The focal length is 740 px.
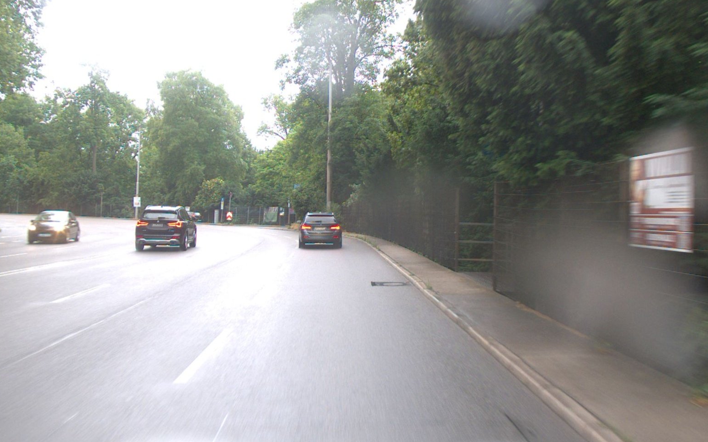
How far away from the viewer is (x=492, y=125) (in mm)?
11619

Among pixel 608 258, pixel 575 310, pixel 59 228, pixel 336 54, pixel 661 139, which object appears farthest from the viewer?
pixel 336 54

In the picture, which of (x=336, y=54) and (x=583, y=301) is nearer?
(x=583, y=301)

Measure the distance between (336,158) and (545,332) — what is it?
44.6 metres

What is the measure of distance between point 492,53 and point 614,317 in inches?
135

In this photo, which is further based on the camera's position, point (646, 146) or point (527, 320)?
point (527, 320)

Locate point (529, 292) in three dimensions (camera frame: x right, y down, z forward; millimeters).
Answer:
(2659, 1035, 11234)

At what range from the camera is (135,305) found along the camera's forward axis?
1191cm

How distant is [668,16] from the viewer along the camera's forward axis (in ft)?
25.6

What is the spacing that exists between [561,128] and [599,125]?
31.3 inches

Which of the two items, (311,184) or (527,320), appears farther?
(311,184)

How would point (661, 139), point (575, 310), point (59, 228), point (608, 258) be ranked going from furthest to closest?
point (59, 228), point (575, 310), point (608, 258), point (661, 139)

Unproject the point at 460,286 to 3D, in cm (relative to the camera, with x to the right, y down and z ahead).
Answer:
(202, 118, 1406)

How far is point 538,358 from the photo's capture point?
7255mm

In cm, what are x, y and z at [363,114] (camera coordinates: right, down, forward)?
(66, -743, 5397)

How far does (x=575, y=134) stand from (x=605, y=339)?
3.04m

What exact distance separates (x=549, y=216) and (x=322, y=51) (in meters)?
43.7

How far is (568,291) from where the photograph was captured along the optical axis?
9265 millimetres

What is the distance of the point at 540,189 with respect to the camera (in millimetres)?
10662

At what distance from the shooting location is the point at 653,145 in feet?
26.1

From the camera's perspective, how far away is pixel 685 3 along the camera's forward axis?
7.76 metres

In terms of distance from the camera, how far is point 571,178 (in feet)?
30.8

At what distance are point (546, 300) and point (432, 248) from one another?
11.5 meters
